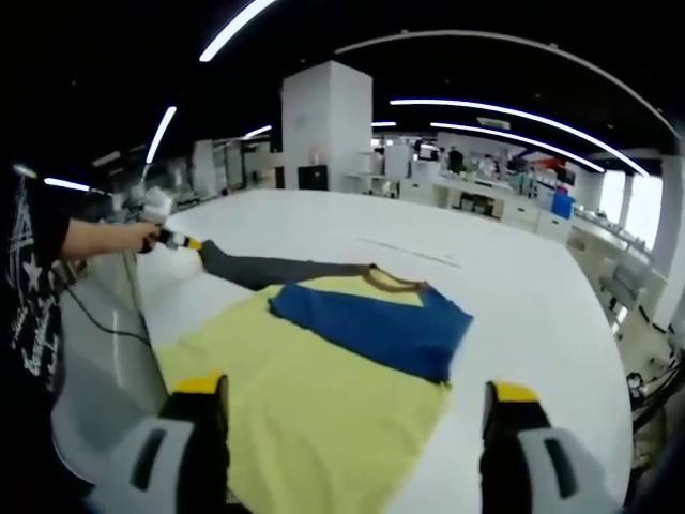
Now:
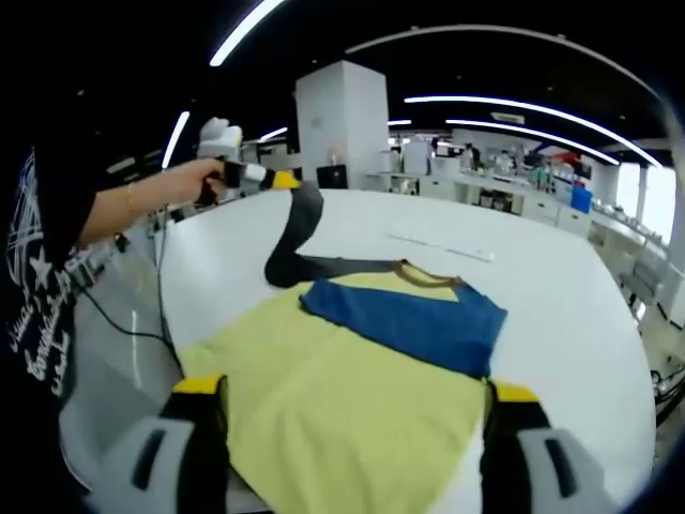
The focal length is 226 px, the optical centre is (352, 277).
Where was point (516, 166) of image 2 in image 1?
[499, 170]
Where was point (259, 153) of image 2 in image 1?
[243, 151]
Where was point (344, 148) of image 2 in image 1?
[326, 148]
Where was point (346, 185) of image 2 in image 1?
[326, 186]
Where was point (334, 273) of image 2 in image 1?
[303, 277]
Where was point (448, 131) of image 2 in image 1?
[433, 134]
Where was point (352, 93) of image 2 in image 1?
[337, 94]
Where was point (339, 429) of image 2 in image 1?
[300, 428]
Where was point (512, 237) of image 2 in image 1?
[486, 242]
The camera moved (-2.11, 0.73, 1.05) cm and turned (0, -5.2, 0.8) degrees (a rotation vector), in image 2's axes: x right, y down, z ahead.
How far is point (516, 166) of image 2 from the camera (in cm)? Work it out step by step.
In image 1: (499, 170)
Lens distortion: too large to triangulate
Estimated depth ≈ 418.0 cm
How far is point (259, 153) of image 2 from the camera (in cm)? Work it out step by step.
In image 1: (243, 151)
Lens distortion: too large to triangulate
Estimated depth ≈ 497.6 cm
